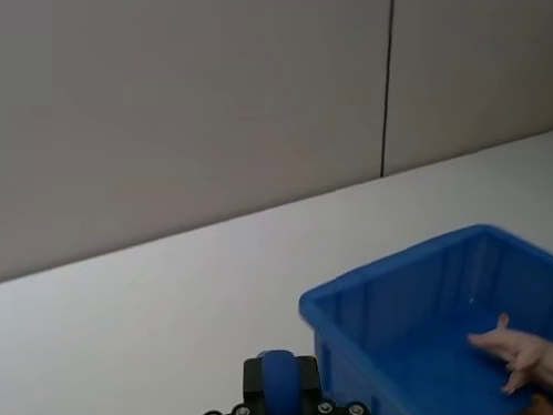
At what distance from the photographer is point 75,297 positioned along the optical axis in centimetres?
39.1

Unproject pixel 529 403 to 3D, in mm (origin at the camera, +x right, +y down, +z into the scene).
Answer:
(162, 125, 276)

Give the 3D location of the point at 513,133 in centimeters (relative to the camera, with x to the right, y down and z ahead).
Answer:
(37.7, -11.7, 70.3)

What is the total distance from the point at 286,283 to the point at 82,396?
0.190m

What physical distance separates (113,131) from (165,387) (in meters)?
0.249

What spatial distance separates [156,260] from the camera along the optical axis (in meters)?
0.441

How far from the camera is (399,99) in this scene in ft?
1.876

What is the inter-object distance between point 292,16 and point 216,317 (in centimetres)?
31.7

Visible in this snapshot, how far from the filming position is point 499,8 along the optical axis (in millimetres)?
588

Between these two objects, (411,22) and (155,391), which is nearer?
(155,391)

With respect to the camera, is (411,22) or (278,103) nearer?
(278,103)

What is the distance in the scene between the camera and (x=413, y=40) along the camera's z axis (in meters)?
0.547

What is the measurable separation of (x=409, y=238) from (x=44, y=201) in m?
0.370

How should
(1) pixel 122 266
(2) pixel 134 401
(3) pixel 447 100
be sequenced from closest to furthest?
1. (2) pixel 134 401
2. (1) pixel 122 266
3. (3) pixel 447 100

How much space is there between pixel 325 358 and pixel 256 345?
0.078 m

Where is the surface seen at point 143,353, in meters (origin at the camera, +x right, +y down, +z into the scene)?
(-0.103, 0.112, 0.330)

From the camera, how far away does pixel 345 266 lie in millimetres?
423

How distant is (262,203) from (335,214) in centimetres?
9.0

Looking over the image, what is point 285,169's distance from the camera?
0.533 meters

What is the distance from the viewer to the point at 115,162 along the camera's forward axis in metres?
0.436

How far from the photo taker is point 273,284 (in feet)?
1.318

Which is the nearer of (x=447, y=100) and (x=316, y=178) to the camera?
(x=316, y=178)

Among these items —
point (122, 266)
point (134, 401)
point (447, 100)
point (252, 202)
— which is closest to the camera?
point (134, 401)
